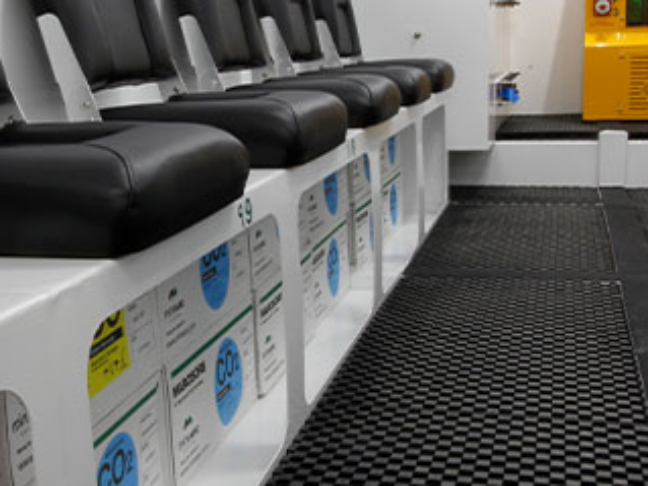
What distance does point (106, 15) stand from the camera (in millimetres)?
1866

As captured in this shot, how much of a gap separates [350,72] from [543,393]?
120cm

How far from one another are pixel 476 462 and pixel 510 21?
399 centimetres

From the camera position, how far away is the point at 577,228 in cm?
355

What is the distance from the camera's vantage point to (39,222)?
100 cm

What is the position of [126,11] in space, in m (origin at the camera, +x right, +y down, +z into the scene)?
(-0.41, -0.48, 1.95)

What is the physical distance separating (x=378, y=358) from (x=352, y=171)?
1.95 feet

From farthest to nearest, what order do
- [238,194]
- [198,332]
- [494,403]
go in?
[494,403] > [198,332] > [238,194]

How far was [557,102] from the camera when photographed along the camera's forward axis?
5553mm

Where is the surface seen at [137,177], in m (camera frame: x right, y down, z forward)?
(-0.20, -0.07, 1.02)

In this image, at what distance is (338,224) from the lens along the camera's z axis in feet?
8.04

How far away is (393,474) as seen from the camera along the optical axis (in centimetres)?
163

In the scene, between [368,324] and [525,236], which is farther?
[525,236]

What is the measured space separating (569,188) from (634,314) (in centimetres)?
196

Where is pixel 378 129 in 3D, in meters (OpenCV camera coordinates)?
(0.13, -0.29, 2.42)

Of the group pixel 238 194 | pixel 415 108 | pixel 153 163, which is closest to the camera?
pixel 153 163

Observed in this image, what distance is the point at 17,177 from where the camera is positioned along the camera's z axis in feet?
3.32

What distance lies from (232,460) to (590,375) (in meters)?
0.85

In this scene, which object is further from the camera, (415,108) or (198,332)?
(415,108)

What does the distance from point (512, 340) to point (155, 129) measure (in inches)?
51.8

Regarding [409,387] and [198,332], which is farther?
[409,387]

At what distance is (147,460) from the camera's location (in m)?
1.39

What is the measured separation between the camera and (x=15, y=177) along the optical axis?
3.32ft
